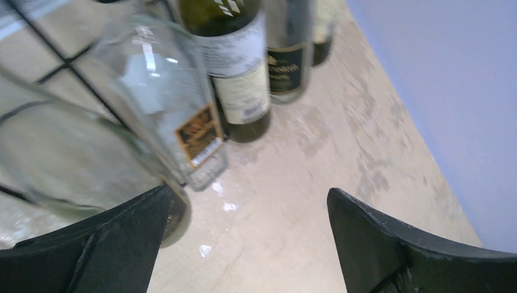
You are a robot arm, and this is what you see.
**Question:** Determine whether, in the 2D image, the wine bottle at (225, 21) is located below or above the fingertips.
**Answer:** Above.

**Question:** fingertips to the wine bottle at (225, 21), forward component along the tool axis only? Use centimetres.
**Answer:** About 13.7 cm.

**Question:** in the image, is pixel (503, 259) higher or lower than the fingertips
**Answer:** Lower.

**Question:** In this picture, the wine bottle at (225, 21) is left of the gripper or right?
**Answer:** Left.

